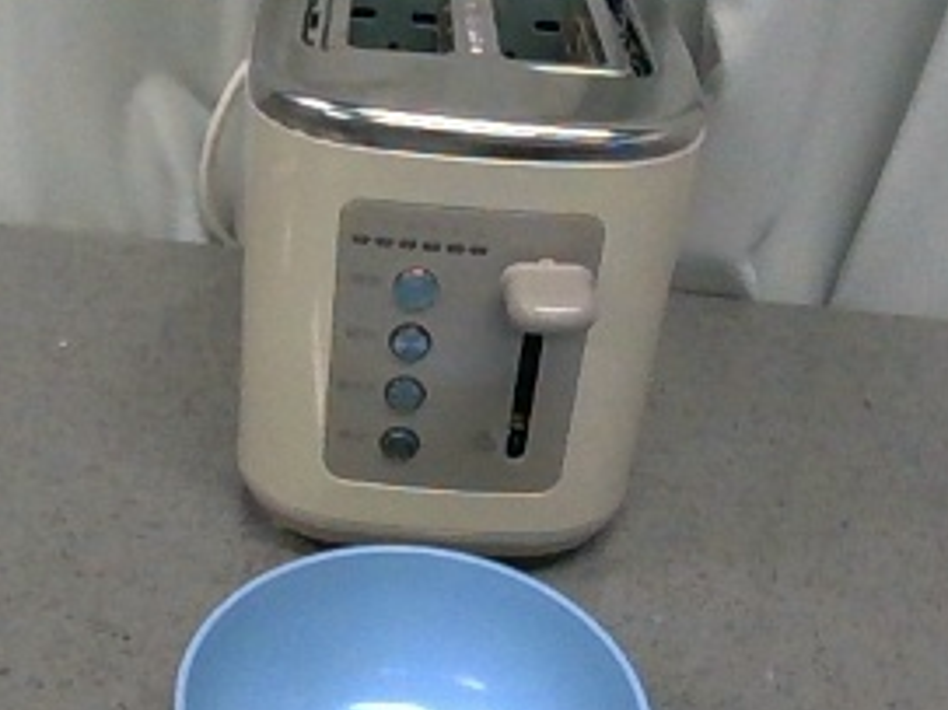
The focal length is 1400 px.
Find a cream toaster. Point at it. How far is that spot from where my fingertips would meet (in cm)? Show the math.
Where the fingertips would meet: pixel (472, 669), depth ≈ 10.2 cm
Cream toaster: pixel (477, 106), depth ≈ 43.5 cm
Forward = object depth - fingertip depth = 43.5 - 10.2 = 33.3 cm
Right of the fingertips ≈ 3.5 cm
Down from the fingertips ≈ -11.5 cm
Total distance = √(forward² + right² + down²) = √(33.3² + 3.5² + (-11.5)²) = 35.4 cm
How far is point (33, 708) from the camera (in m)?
0.459
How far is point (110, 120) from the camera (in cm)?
72.4
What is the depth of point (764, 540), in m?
0.557
